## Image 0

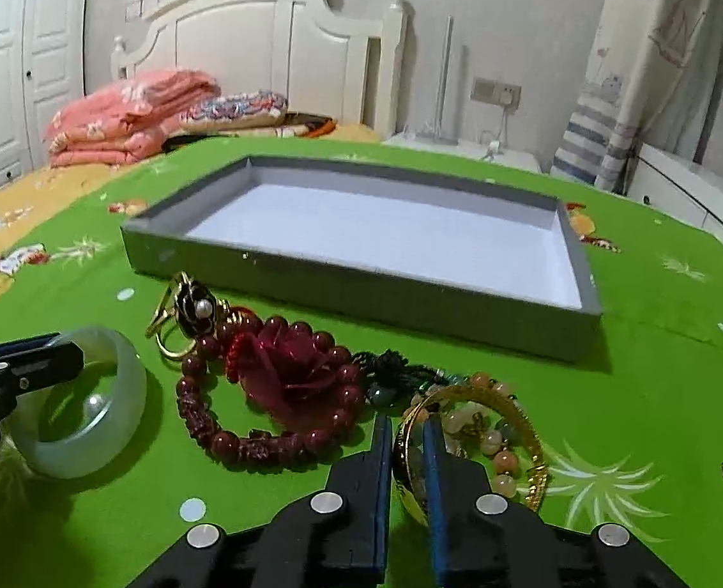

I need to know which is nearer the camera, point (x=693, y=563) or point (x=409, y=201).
Point (x=693, y=563).

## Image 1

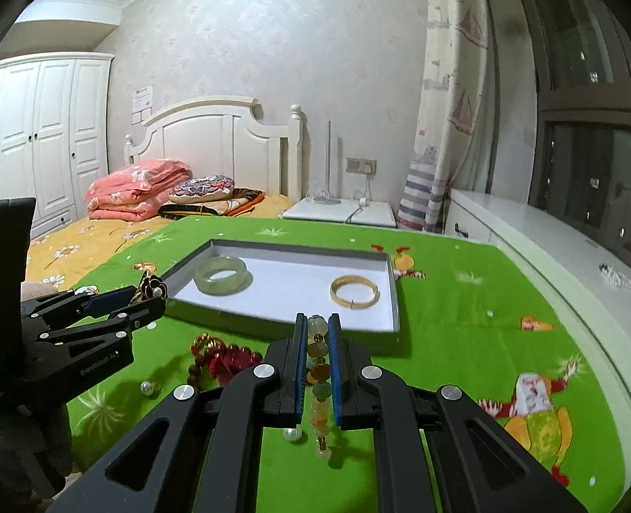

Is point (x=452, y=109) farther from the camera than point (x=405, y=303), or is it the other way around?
Point (x=452, y=109).

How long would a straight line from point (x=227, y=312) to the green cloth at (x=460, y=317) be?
0.270 m.

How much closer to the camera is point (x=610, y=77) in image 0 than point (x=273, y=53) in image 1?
0.392 m.

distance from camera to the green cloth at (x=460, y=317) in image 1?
0.276 m.

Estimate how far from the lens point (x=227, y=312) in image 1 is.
0.241 m.

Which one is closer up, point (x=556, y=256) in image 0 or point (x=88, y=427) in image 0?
Point (x=88, y=427) in image 0.

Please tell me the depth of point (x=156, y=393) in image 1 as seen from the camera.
0.173 m.

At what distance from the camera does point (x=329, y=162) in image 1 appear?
1.367 m.

